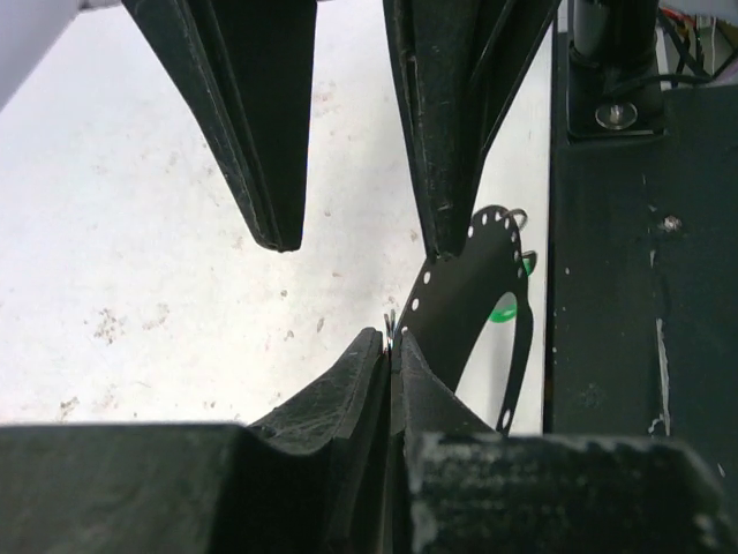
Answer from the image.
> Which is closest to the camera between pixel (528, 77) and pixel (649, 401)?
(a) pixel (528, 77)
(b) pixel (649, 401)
(b)
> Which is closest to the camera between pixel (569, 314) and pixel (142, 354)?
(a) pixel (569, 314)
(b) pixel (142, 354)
(a)
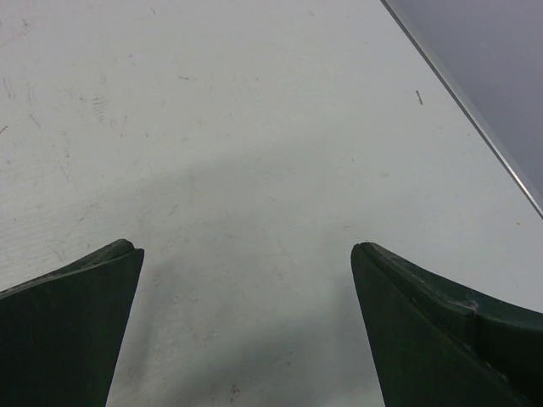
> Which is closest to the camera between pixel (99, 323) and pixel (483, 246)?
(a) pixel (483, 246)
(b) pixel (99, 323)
(b)
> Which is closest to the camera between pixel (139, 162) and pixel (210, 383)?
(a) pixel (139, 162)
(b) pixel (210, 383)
(b)
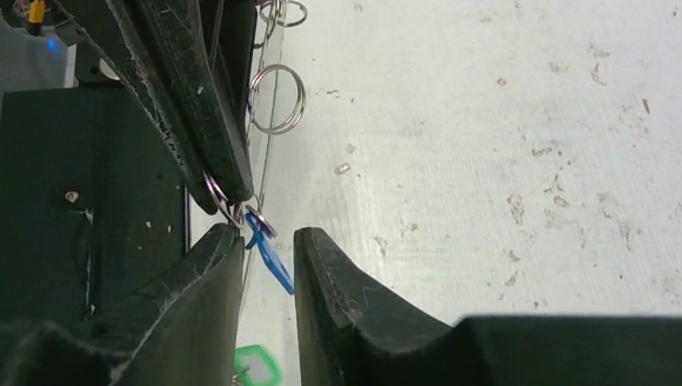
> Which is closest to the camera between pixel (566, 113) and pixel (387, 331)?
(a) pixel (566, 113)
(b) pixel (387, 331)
(b)
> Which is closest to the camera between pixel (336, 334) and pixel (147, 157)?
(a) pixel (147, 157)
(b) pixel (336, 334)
(b)
